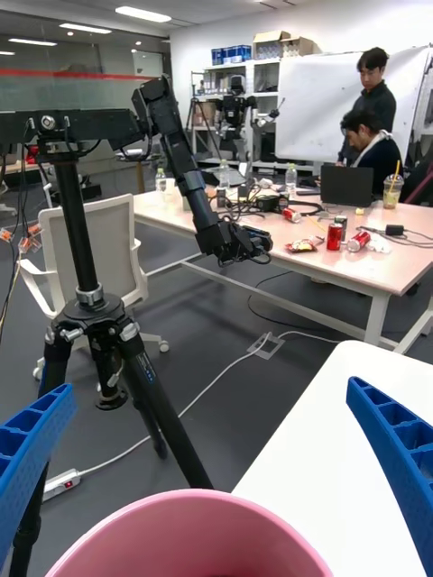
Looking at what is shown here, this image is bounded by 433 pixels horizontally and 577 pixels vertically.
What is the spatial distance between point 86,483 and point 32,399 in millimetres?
635

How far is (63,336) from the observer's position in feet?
1.893

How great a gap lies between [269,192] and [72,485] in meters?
1.648

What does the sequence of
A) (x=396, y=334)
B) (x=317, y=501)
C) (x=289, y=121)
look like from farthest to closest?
(x=289, y=121) → (x=396, y=334) → (x=317, y=501)

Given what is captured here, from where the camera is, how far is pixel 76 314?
0.591m

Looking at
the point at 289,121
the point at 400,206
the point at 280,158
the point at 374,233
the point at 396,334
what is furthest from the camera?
the point at 280,158

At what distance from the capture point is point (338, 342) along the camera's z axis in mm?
2046

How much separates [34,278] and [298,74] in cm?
548.5

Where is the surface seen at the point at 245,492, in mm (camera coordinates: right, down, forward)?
(39, 253, 441)

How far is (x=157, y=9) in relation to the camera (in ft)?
19.933

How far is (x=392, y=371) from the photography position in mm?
627

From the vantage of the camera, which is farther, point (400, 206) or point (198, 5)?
point (198, 5)

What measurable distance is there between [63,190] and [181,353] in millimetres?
1620

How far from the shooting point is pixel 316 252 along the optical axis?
138.2 cm

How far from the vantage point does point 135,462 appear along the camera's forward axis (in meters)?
1.406

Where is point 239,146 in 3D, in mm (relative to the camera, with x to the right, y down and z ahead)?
(337, -1957, 4796)

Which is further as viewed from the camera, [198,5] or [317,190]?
[198,5]

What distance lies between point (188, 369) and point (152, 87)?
1599 mm

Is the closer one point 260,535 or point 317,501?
point 260,535

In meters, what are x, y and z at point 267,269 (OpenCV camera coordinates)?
(0.456, -0.185, 3.068)

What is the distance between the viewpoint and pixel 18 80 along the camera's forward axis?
596.3 cm

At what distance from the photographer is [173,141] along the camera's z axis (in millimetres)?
516

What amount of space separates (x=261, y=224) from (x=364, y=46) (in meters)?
5.513
